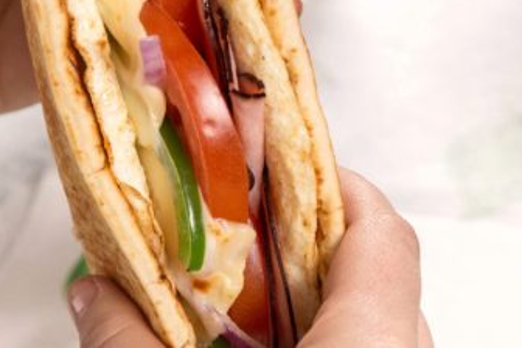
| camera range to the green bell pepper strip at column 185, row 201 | 0.515 m. |
